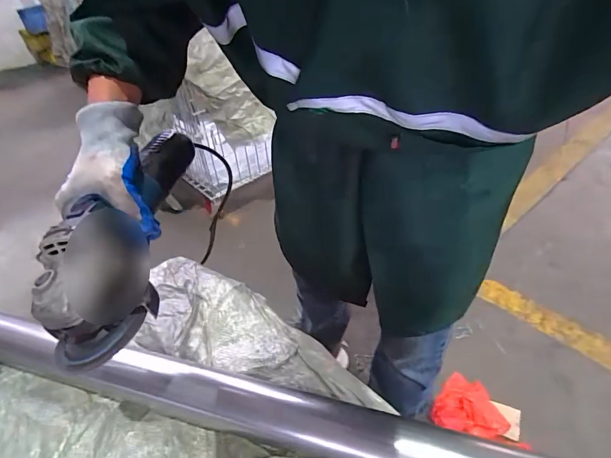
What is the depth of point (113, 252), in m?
0.360
